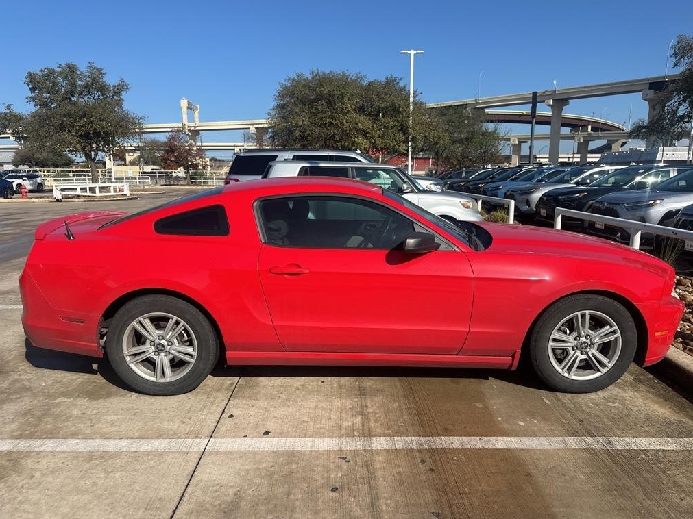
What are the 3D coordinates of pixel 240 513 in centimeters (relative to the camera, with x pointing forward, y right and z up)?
(265, -55, -132)

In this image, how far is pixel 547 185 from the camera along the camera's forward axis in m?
16.2

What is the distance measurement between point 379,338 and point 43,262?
257 cm

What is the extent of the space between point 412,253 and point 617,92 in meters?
69.9

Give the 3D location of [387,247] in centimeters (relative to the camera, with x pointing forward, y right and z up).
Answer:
(380, 31, 9)

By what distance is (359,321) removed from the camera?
374 centimetres

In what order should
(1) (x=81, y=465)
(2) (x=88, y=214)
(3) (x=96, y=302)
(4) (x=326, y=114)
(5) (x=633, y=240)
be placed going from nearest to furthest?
(1) (x=81, y=465), (3) (x=96, y=302), (2) (x=88, y=214), (5) (x=633, y=240), (4) (x=326, y=114)

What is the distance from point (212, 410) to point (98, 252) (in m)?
1.44

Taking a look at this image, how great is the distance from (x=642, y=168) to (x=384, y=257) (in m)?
13.1

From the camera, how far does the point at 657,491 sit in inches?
112

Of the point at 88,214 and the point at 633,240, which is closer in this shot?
the point at 88,214

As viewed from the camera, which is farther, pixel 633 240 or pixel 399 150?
pixel 399 150

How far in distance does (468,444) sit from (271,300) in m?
1.66

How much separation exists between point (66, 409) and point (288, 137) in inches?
966

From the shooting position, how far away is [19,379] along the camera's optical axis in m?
4.24

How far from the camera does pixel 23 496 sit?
278 centimetres

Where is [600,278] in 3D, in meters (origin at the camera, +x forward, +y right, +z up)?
(3.69, 1.83, -0.14)

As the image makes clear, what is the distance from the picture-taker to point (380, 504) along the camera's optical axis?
2.74 metres

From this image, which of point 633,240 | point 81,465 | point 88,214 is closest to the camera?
point 81,465

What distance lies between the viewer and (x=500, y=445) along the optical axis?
3291mm

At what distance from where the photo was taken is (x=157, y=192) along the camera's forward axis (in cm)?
3784

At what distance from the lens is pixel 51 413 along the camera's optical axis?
368cm

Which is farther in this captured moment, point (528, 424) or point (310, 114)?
point (310, 114)
